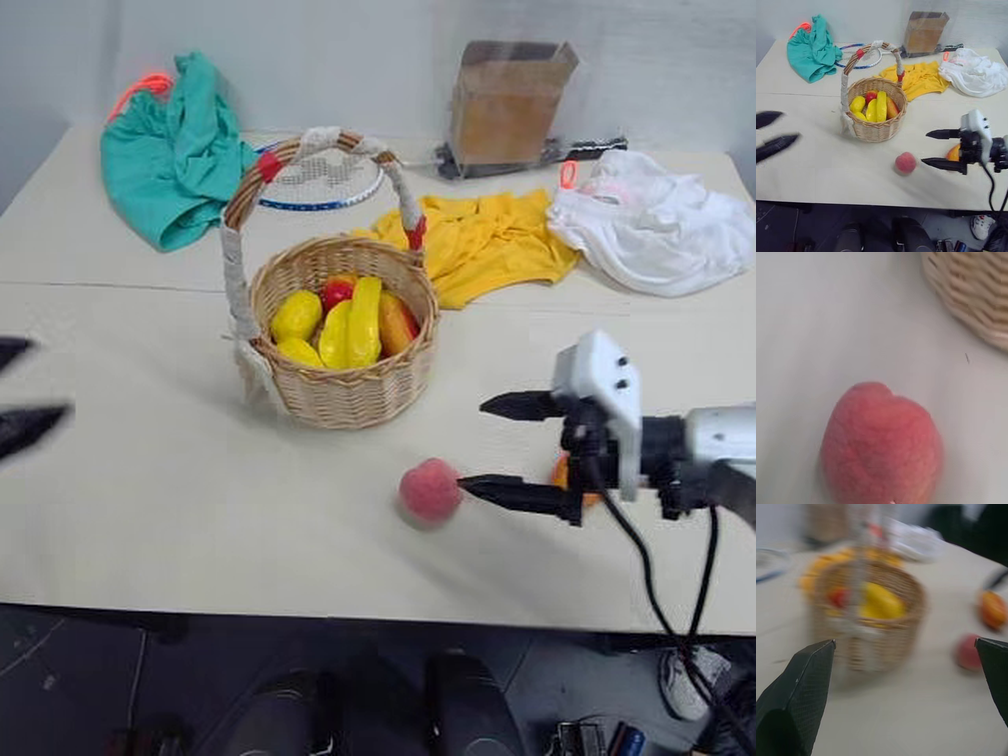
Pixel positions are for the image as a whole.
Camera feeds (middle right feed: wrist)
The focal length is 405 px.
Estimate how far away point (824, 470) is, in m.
0.18
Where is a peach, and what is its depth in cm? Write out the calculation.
Position in the image: (880, 451)
Edges: (826, 428), (935, 483)
Apparent size = √((935 - 826)² + (483 - 428)²) = 122 px
Real size ≈ 5.2 cm
Distance from the camera = focal length × real size / apparent size = 405 × 5.2 / 122 = 17.3 cm
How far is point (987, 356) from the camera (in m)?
0.24
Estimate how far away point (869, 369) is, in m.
0.24
